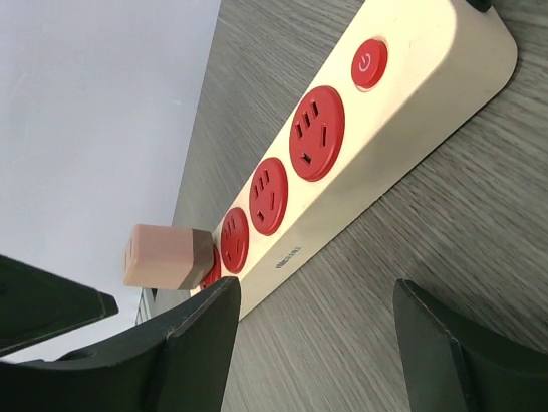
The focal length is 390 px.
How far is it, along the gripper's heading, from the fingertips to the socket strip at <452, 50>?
2.2 centimeters
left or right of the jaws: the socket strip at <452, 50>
right
